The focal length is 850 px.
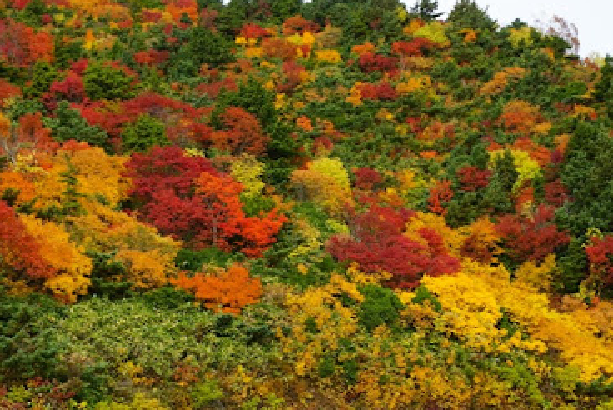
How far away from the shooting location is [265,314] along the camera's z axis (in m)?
34.6

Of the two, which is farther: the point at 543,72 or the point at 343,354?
the point at 543,72

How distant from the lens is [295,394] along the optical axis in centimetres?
3239

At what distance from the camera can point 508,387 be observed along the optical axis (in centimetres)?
3616

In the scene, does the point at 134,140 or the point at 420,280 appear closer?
the point at 420,280

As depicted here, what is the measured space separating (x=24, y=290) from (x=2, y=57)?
35.7 m

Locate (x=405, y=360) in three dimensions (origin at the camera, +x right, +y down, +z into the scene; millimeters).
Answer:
(4117, 6471, 35070)

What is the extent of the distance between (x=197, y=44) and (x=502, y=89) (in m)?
26.2

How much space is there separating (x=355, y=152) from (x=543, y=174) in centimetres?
1317

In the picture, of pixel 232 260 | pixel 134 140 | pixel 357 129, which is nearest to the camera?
pixel 232 260

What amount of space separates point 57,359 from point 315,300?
13040mm

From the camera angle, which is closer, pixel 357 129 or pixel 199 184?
pixel 199 184

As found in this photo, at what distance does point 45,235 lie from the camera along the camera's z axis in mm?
33285

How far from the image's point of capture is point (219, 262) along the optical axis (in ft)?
126

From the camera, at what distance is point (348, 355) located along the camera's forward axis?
34.3m

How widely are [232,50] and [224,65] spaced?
2.80 m

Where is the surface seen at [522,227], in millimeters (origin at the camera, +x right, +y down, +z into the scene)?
(11946, 1294, 47793)

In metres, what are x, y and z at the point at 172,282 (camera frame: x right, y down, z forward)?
(-5.67, 3.27, 35.62)

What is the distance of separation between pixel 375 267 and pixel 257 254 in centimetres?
580

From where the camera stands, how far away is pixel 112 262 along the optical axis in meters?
34.2

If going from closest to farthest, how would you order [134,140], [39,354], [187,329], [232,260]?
[39,354]
[187,329]
[232,260]
[134,140]

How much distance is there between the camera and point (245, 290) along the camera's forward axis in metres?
35.1

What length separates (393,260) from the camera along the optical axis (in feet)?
134
